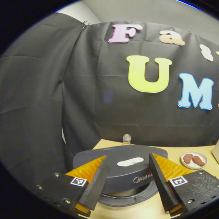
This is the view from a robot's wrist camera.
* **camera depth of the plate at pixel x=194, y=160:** 35.4 centimetres
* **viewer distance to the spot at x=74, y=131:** 85.9 centimetres
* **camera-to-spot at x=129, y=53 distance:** 64.3 centimetres
